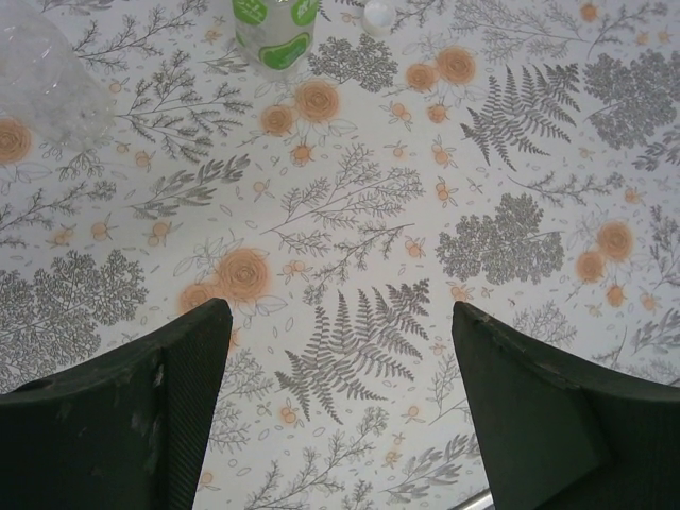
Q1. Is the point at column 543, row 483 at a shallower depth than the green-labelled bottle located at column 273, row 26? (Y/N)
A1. Y

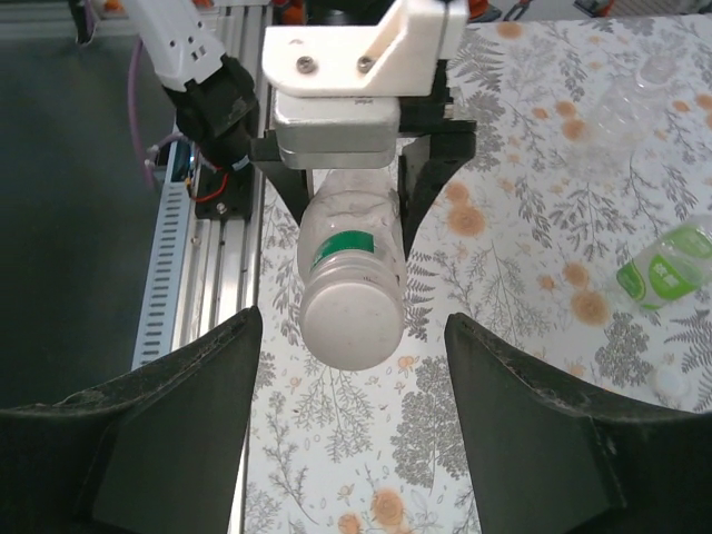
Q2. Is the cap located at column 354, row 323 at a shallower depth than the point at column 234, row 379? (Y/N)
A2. N

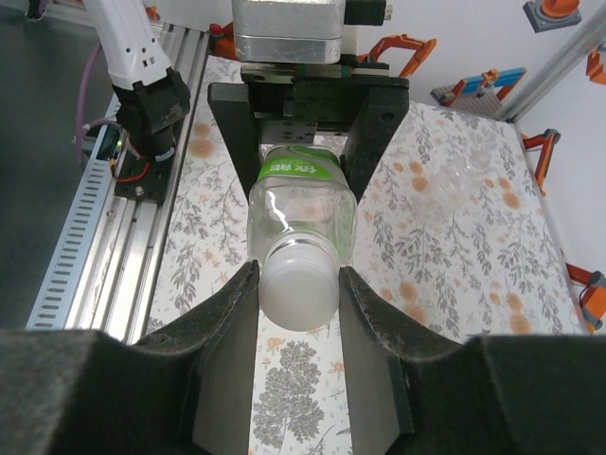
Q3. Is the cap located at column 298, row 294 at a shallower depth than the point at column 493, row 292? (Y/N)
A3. Y

